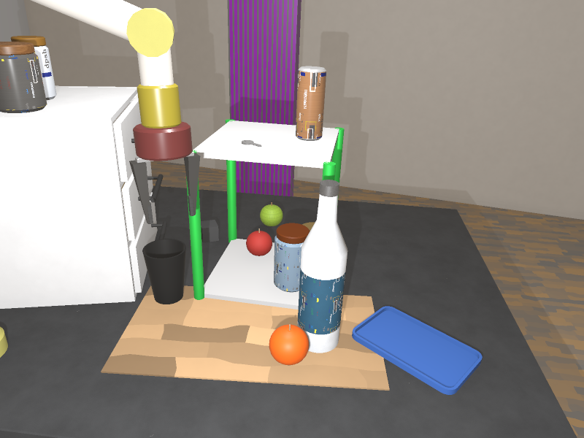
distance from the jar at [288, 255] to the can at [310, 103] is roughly 30 centimetres
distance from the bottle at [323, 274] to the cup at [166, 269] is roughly 32 centimetres
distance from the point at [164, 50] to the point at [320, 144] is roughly 35 centimetres
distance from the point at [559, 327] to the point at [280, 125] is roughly 176 centimetres
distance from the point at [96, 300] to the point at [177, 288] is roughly 16 centimetres
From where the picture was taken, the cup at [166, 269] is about 86 centimetres away.
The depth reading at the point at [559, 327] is 205 centimetres.
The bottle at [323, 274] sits 73 centimetres from the camera.
